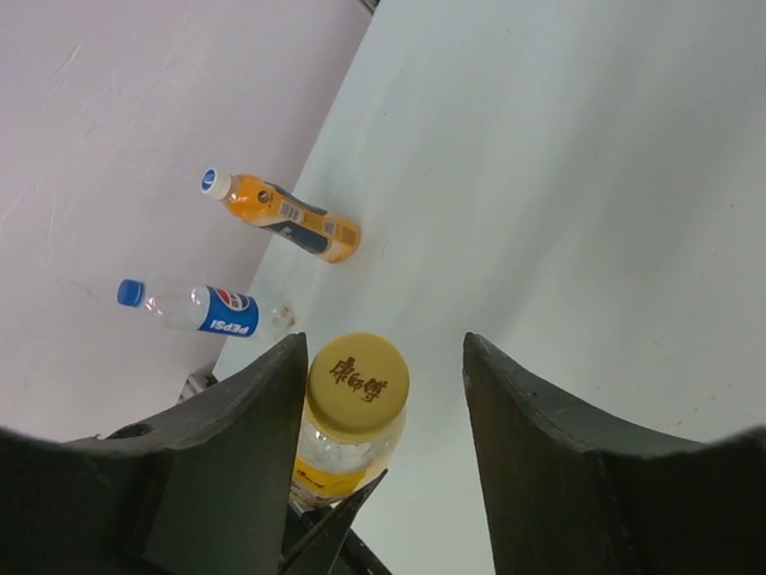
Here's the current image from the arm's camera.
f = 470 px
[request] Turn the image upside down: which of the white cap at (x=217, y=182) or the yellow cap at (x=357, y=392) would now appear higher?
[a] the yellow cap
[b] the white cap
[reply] [a]
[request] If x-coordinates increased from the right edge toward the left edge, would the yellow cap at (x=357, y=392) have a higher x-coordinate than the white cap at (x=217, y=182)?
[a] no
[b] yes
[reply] [a]
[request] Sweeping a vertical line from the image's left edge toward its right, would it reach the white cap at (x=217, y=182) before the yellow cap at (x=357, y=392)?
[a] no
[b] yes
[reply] [b]
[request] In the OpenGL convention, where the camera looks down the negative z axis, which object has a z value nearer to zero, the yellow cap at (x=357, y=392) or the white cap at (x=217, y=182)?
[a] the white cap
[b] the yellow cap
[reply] [b]
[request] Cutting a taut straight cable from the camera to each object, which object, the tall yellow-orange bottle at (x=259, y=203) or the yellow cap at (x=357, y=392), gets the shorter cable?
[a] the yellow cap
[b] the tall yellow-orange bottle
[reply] [a]
